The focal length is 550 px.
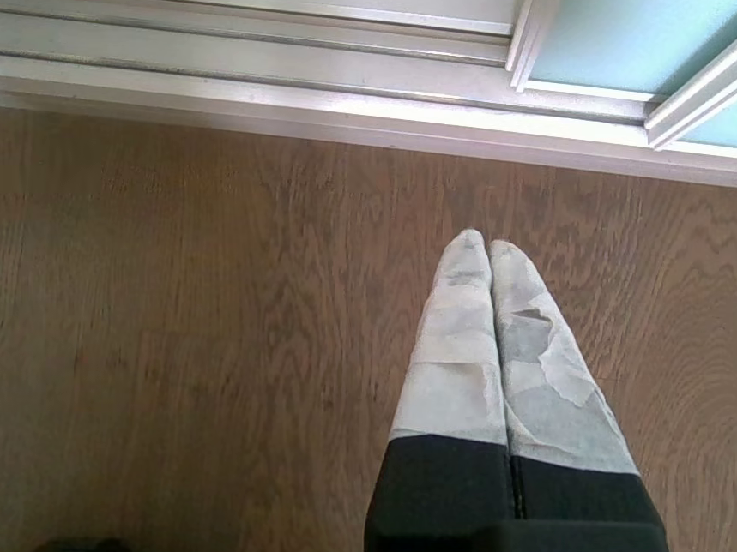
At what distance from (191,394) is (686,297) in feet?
1.84

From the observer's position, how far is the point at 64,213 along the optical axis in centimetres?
64.0

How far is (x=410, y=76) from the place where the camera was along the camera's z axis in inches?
21.05

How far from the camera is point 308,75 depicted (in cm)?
54.5

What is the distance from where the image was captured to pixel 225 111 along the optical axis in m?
0.58

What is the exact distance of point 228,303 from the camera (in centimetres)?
62.1

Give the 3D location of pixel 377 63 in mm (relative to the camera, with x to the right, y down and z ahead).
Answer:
(10, -207, 538)

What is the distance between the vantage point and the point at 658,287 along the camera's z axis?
58.2cm

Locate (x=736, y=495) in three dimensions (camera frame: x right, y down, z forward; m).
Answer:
(0.417, 0.250, 0.573)

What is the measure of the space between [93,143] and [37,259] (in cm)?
14.1

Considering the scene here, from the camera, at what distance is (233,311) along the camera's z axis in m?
0.62

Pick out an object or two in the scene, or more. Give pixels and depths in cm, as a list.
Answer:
- ribbed silver floor track (225, 60): 55.3 cm

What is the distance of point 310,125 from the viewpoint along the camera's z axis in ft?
1.93

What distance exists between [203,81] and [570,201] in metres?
0.40

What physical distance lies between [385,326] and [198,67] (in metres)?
0.32
